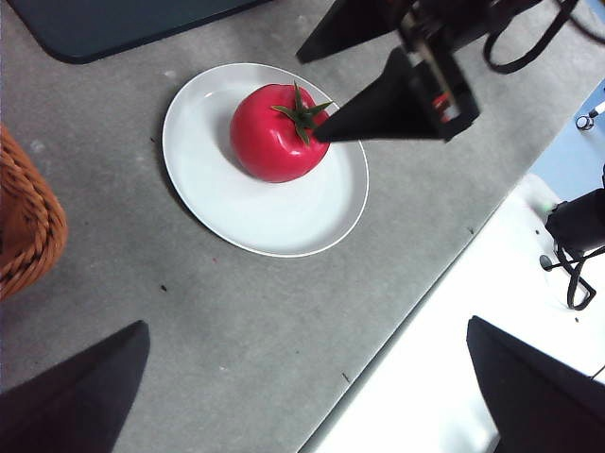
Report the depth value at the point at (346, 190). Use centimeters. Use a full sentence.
The distance between the lens and the point at (346, 190) is 40.8 centimeters.
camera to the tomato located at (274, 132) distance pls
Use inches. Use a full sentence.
The z-distance from the camera to the tomato located at (274, 132) is 12.7 inches.
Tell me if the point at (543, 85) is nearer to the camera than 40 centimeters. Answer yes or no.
no
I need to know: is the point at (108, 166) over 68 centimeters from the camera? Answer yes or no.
no
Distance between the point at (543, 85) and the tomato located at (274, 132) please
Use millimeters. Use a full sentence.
In the real scene, the point at (543, 85) and the tomato located at (274, 132) are separated by 503 millimeters, point to point.
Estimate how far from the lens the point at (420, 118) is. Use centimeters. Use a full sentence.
From the lens, the point at (420, 118) is about 25.1 centimeters away.
